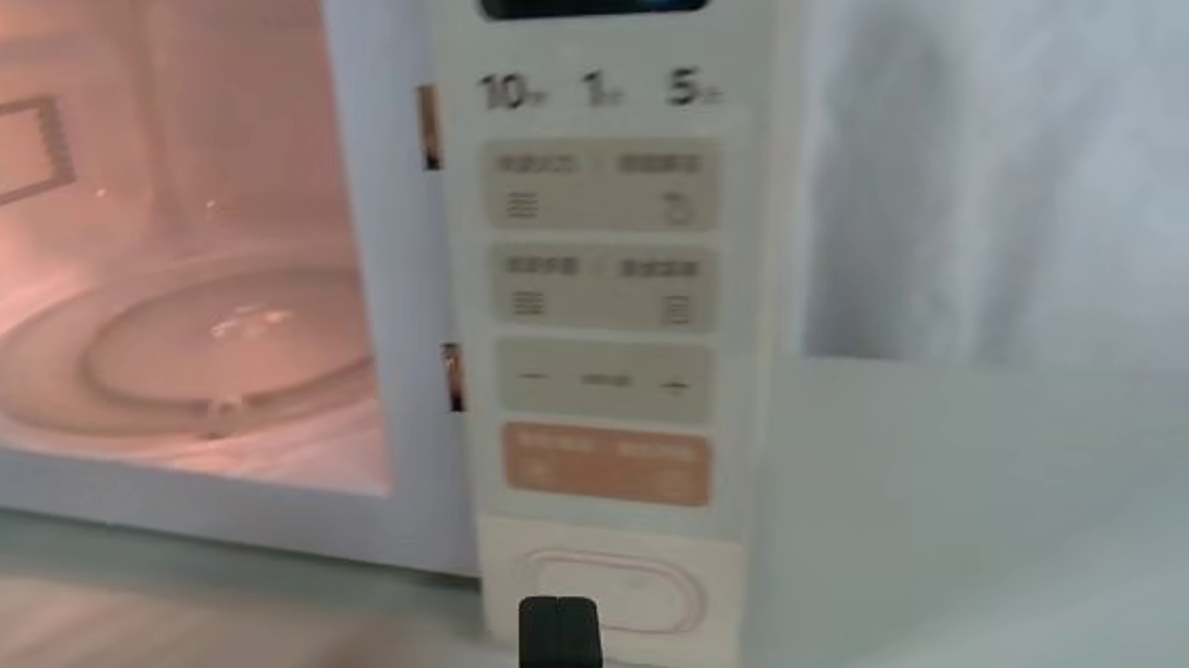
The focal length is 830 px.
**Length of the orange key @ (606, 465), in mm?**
approx. 58 millimeters

